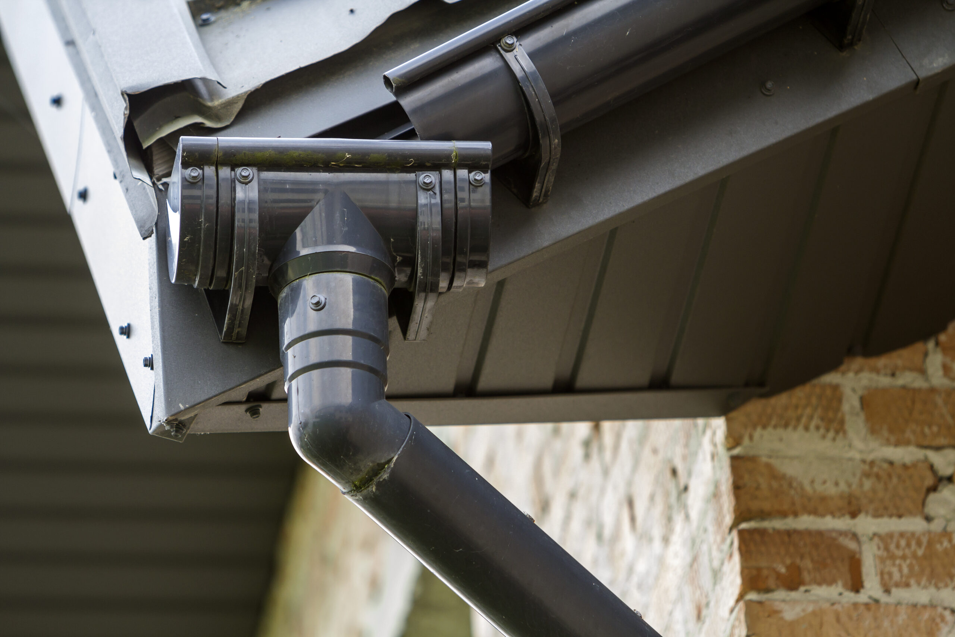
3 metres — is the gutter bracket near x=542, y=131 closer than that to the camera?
yes
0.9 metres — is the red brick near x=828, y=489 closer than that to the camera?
no
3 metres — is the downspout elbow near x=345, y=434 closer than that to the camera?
yes
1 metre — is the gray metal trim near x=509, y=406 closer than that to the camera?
no
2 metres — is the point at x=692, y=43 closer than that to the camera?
yes
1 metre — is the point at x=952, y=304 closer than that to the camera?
no
